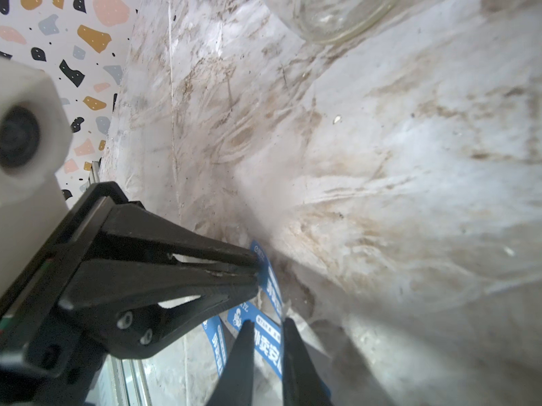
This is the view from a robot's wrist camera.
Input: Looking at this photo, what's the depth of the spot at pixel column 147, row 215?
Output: 12.4 centimeters.
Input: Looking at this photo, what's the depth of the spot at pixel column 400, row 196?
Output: 8.7 centimeters.
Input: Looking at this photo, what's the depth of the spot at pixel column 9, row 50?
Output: 40.9 centimeters.
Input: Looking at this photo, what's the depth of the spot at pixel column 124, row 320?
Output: 10.4 centimeters.
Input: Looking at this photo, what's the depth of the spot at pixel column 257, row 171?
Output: 14.4 centimeters.
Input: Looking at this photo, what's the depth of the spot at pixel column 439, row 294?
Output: 7.6 centimeters.
